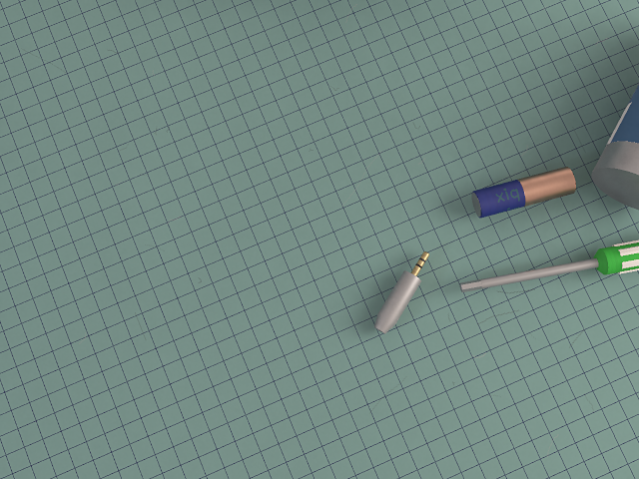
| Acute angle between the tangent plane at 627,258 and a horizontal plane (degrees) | 8° |
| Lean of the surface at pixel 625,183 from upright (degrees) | 0° |
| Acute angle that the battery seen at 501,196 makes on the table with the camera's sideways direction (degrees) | 15° |
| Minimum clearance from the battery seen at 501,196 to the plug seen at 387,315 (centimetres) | 3.2 cm |
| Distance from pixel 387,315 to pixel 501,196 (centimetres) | 8.2 cm |
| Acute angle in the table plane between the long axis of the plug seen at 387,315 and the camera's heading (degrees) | 31° |
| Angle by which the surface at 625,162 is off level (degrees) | 40° |
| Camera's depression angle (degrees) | 81° |
